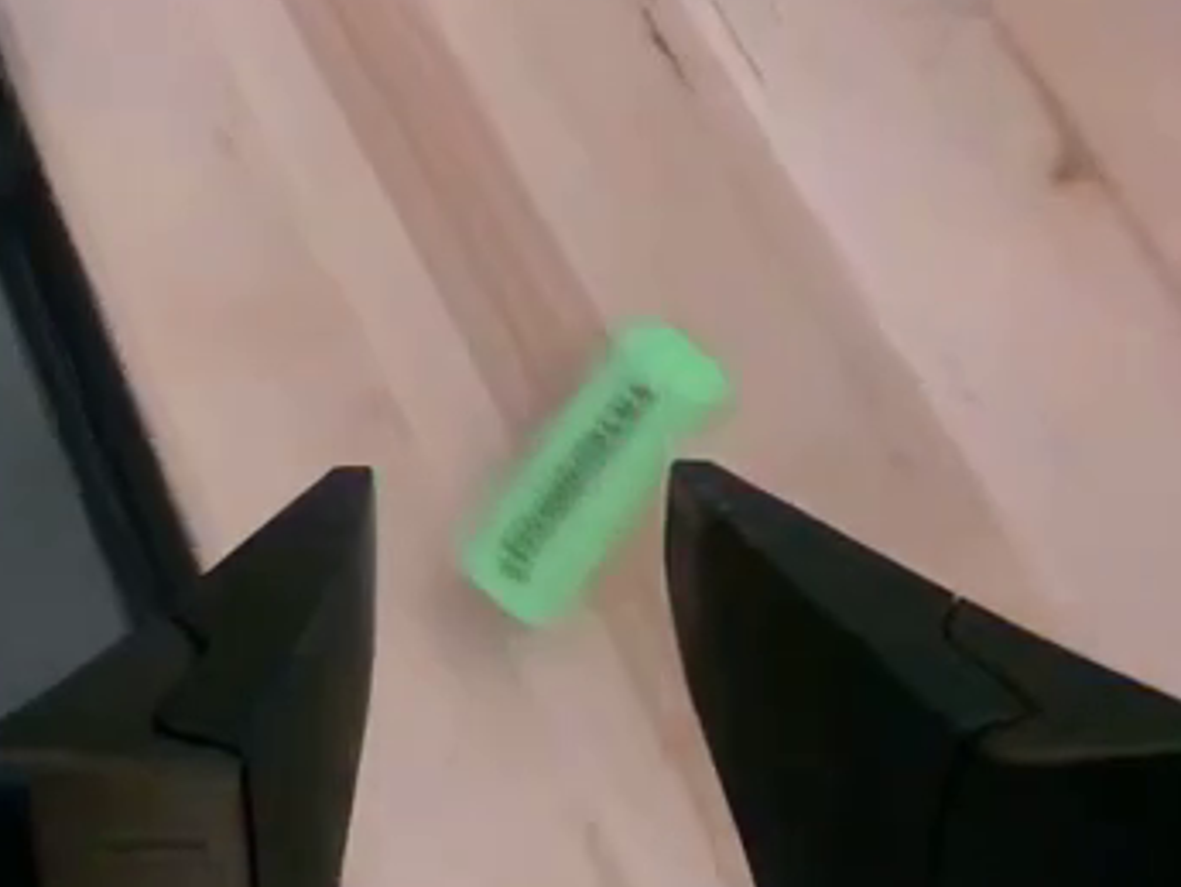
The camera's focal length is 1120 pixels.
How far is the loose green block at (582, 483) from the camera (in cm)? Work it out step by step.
Actual size ≈ 6.0 cm
Endpoints: (493, 602), (691, 339)
Size in the image = √((691 − 493)² + (602 − 339)²) = 329 px
Distance from the camera = focal length × actual size ÷ size in the image = 1120 × 6.0 ÷ 329 = 20.4 cm
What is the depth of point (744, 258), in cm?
20.9
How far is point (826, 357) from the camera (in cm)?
20.2
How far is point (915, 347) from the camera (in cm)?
19.8
